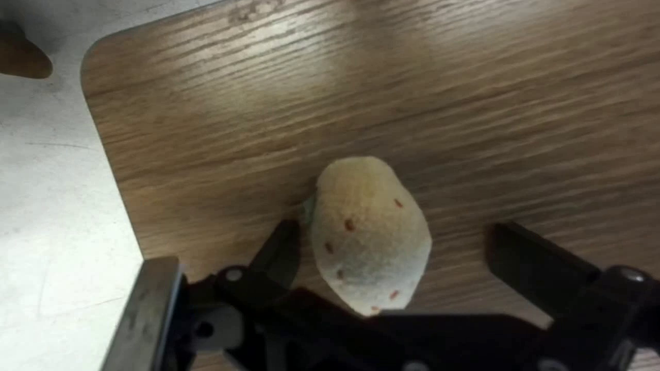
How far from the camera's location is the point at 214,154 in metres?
0.141

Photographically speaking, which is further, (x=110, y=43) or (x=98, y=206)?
(x=98, y=206)

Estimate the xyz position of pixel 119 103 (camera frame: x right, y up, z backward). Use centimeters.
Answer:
(-7.8, 3.1, -14.1)

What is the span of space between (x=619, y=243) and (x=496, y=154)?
57 mm

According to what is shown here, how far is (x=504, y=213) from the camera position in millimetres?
140

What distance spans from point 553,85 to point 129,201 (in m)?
0.162

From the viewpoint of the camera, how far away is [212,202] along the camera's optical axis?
144mm

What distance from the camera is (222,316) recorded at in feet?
0.315

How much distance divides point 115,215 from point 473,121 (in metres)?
0.899

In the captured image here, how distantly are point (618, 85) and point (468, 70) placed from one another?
0.051 m

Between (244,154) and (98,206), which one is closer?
(244,154)

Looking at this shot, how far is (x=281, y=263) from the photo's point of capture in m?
0.123

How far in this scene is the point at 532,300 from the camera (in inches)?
4.85

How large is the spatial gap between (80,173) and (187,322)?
2.981ft

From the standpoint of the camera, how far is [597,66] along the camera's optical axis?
13.0cm

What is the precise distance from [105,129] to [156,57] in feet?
0.112

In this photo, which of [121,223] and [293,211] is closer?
[293,211]

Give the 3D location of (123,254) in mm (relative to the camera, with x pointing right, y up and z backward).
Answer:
(-473, -156, -867)

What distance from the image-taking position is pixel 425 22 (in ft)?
0.426

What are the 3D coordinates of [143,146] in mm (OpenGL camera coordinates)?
(-71, 15, -143)

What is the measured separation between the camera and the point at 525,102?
13.3 centimetres
